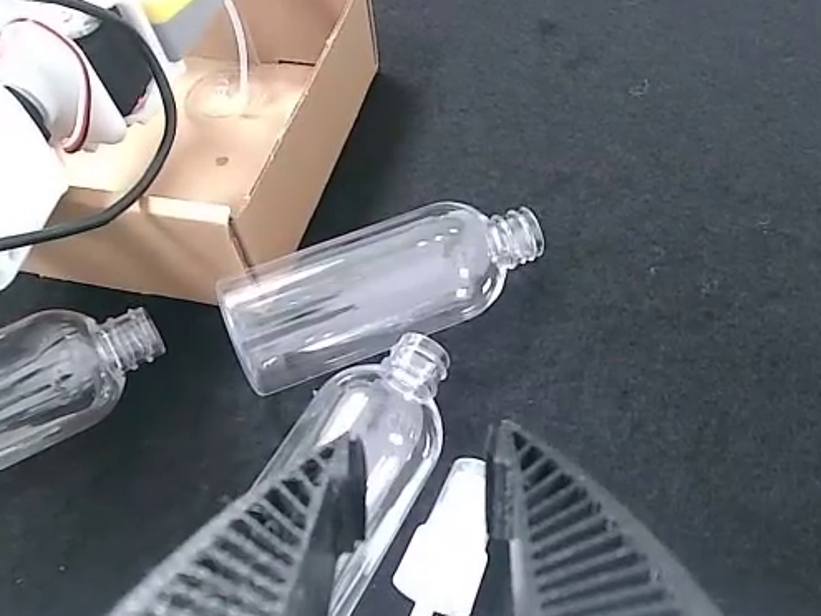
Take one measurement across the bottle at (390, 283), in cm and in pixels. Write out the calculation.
Actual size ~ 11.1 cm
Edges: (233, 342), (541, 228)
Apparent size = sqrt((541 - 233)**2 + (342 - 228)**2) = 328 px
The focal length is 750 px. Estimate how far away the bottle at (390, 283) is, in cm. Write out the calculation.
Distance = focal length * actual size / apparent size = 750 * 11.1 / 328 = 25.4 cm
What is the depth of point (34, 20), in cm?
21.8
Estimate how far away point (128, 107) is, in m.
0.249
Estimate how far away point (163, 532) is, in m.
0.232
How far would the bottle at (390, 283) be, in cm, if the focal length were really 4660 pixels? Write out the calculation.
Distance = focal length * actual size / apparent size = 4660 * 11.1 / 328 = 157.7 cm
